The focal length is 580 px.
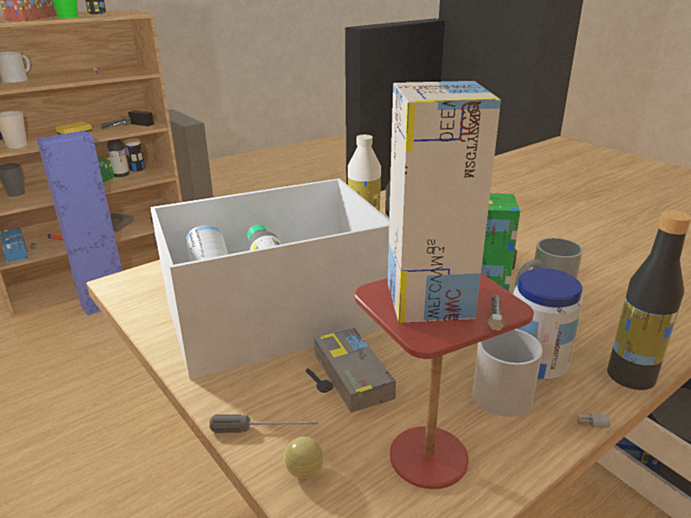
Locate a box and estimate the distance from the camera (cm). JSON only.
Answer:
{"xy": [440, 197], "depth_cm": 45.7}

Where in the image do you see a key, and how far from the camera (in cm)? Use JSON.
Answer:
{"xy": [320, 383], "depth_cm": 75.0}

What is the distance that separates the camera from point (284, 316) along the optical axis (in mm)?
781

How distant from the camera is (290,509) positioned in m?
0.584

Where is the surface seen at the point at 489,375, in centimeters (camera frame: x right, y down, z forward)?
(17.1, 13.9, 68.4)

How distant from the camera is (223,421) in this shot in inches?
26.37

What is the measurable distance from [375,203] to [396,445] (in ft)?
1.887

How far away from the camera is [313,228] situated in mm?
966

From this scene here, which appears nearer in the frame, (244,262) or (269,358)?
(244,262)

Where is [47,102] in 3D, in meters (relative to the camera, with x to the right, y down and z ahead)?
(-1.092, -0.574, 2.108)

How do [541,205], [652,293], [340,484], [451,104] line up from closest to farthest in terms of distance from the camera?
1. [451,104]
2. [340,484]
3. [652,293]
4. [541,205]

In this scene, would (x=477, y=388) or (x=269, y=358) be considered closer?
(x=477, y=388)

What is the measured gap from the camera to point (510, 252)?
2.748 feet

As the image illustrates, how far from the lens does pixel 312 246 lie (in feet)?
2.460

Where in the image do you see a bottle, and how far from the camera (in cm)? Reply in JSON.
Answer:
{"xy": [650, 307], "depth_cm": 68.5}

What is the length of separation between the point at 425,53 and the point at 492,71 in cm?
32.2

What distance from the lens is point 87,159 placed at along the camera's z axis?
6.182ft

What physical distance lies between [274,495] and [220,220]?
0.442 metres

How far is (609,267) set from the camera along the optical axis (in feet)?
3.364

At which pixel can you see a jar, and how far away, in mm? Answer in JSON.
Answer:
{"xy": [552, 316], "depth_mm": 705}

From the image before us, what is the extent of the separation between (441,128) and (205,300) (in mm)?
412
